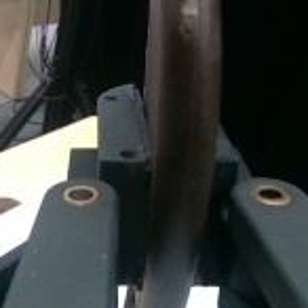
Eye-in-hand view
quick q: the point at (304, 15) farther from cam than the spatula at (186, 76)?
yes
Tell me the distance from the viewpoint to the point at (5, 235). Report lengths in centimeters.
41.2 cm
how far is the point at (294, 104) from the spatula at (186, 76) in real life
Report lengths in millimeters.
1184 mm
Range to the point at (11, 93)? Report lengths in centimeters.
191.0 cm
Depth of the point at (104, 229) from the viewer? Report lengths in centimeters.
6.9 cm
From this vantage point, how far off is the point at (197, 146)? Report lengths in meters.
0.073 m
